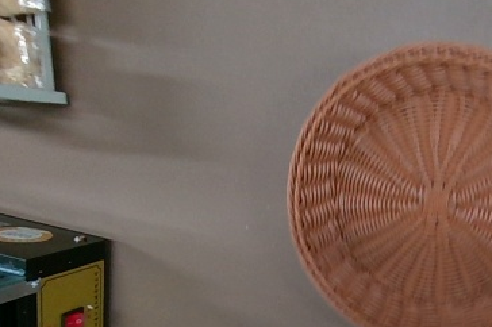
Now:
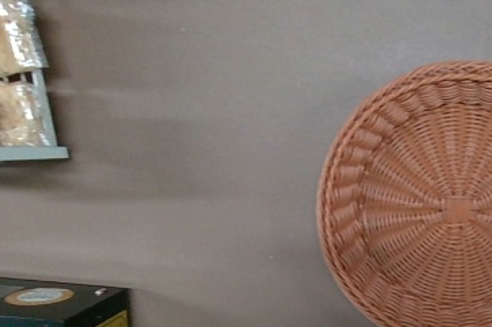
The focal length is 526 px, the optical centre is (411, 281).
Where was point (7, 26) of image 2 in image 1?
out of view
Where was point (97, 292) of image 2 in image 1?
[76, 238]
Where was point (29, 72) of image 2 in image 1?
[32, 14]
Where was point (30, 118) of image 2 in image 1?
[25, 59]
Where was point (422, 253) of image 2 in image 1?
[395, 243]
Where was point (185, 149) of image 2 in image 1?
[176, 108]
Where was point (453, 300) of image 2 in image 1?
[422, 297]
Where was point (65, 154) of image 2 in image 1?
[64, 100]
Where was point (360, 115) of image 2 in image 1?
[339, 89]
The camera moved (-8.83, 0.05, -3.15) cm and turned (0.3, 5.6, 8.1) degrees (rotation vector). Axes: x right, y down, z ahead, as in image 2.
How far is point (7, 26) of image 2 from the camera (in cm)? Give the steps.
In image 1: out of view, so can't triangulate
Estimated depth ≈ 51.0 cm
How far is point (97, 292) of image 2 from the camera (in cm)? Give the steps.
In image 1: (76, 238)
Lens distortion: small
With the camera's turn undone = (76, 238) rotated by (-0.3, -5.6, -8.1) degrees = (-4, 293)
Parallax in x = -4 − 97 = -101 px
Pixels from centre = -4 − 411 = -415 px
Depth = (focal length × move right − pixels from centre × move ahead) / parallax = (526 × (-8.83) − (-415) × (-3.15)) / (-101) = (-4644.58 − 1307.25) / (-101) = -5951.83 / (-101) = 58.9 cm
